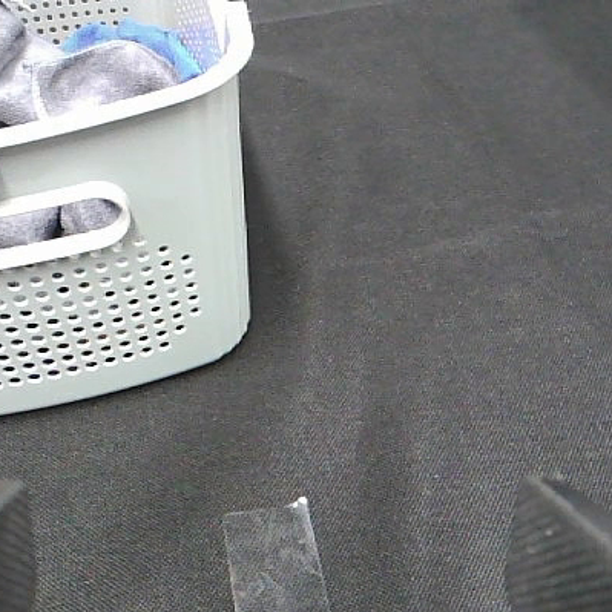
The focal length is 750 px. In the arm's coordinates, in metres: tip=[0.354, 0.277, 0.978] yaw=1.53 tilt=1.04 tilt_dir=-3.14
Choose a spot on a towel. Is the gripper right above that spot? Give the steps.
Towel: pixel (14, 69)
Where the gripper would land: below the image
Error right in the image ≈ -0.160 m
Error up in the image ≈ 0.360 m
Image right, in the arm's axes = (cos(yaw), sin(yaw)) = (cos(1.53), sin(1.53)) = (0.041, 0.999)
Image up, in the arm's axes = (-sin(yaw), cos(yaw)) = (-0.999, 0.041)
Move = error right × image right + error up × image up = -0.160 × (0.041, 0.999) + 0.360 × (-0.999, 0.041) = (-0.366, -0.145) m
Target = tip + move = (0.354, 0.277) + (-0.366, -0.145) = (-0.012, 0.132) m
Length of the move = √((-0.366)² + (-0.145)²) = 0.394 m
Lined up (within 0.02 m)? 0.394 ≥ 0.02, so no
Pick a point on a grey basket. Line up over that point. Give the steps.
Grey basket: pixel (91, 322)
Where the gripper would land: below the image
Error right in the image ≈ -0.100 m
Error up in the image ≈ 0.197 m
Image right, in the arm's axes = (cos(yaw), sin(yaw)) = (cos(1.53), sin(1.53)) = (0.041, 0.999)
Image up, in the arm's axes = (-sin(yaw), cos(yaw)) = (-0.999, 0.041)
Move = error right × image right + error up × image up = -0.100 × (0.041, 0.999) + 0.197 × (-0.999, 0.041) = (-0.201, -0.092) m
Target = tip + move = (0.354, 0.277) + (-0.201, -0.092) = (0.153, 0.185) m
Length of the move = √((-0.201)² + (-0.092)²) = 0.221 m
Lined up already (within 0.02 m)? 0.221 ≥ 0.02, so no
